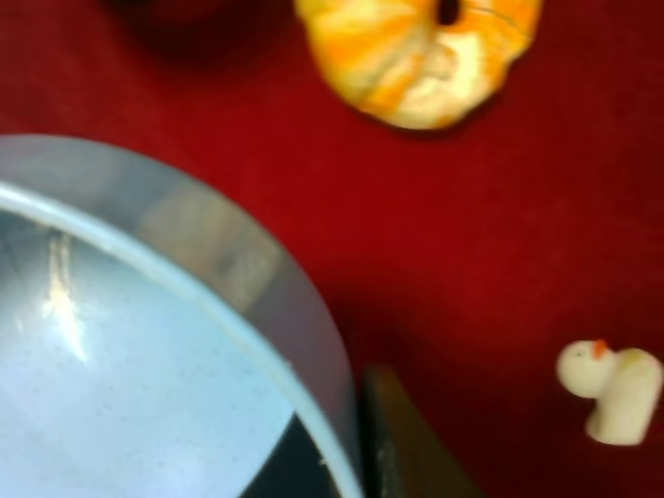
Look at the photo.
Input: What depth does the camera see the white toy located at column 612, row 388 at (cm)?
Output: roughly 28.9 cm
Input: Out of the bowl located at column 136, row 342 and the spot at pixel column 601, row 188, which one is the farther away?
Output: the spot at pixel column 601, row 188
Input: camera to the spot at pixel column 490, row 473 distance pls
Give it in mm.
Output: roughly 326 mm
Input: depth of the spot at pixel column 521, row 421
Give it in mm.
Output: roughly 321 mm
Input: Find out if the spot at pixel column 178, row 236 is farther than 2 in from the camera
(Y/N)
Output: Y
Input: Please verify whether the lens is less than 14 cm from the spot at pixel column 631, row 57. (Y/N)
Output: N
